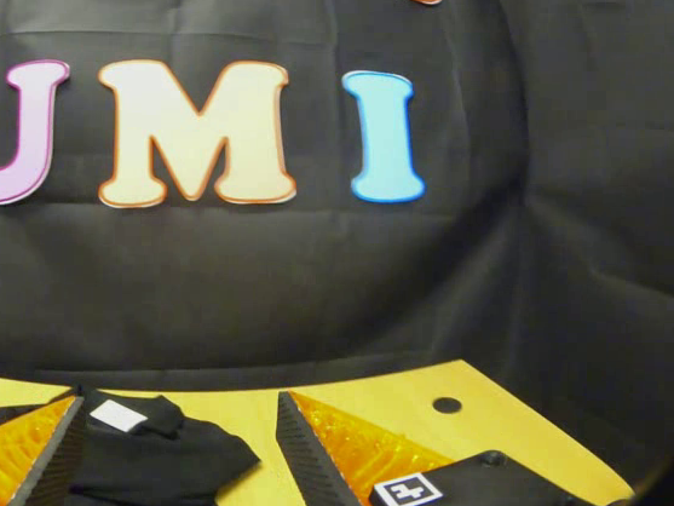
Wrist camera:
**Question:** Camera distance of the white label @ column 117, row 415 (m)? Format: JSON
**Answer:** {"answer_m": 0.44}

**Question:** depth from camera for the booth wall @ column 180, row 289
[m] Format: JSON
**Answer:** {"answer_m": 0.68}

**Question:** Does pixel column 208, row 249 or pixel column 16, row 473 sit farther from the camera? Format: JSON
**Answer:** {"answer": "pixel column 208, row 249"}

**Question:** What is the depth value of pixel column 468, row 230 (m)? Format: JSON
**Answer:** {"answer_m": 0.92}

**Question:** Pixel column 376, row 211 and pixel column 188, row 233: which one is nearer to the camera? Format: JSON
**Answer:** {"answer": "pixel column 188, row 233"}

